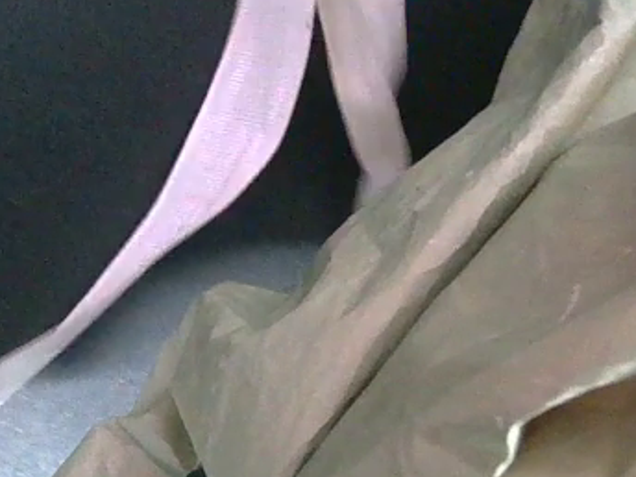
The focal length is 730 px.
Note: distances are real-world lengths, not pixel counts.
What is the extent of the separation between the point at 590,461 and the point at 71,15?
0.110 metres

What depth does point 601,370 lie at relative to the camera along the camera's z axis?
68mm

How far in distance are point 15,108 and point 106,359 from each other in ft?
0.180

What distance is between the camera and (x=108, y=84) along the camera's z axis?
0.137 meters

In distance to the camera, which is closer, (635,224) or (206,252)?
(635,224)

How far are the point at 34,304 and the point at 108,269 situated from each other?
0.017m

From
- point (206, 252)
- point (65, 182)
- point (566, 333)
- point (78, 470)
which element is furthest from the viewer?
point (206, 252)

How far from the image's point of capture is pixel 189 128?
0.501ft

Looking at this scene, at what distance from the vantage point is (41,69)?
0.127m

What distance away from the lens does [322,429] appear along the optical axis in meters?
0.078

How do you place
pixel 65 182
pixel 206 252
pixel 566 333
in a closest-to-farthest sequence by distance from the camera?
pixel 566 333
pixel 65 182
pixel 206 252

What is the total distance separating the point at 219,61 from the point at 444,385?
0.102m

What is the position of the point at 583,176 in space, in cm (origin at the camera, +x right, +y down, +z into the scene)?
(2.7, -0.6, 7.8)

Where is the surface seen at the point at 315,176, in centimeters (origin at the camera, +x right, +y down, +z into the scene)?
(-0.1, -1.5, 17.7)

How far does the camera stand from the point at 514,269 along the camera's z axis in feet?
0.254

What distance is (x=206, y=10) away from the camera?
149 mm

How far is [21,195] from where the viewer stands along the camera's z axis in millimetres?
128

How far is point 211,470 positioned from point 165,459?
0.019 meters

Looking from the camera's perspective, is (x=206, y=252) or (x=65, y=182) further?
(x=206, y=252)

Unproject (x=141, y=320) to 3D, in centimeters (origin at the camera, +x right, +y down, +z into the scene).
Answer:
(-3.8, 1.8, 15.2)

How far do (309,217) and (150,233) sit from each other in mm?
46

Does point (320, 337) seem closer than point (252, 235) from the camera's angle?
Yes

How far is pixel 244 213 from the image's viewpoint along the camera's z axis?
16.5 centimetres
